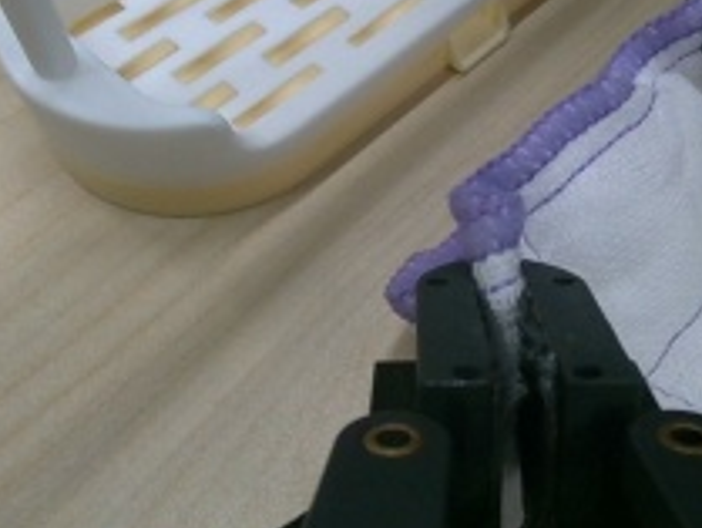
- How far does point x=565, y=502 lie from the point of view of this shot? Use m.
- approximately 0.072 m
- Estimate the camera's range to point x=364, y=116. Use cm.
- approximately 15.2 cm
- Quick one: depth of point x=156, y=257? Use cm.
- approximately 14.3 cm
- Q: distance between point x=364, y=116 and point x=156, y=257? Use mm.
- approximately 50 mm
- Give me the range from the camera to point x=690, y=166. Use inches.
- approximately 4.7 in
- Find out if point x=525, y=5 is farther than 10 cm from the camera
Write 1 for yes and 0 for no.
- 1
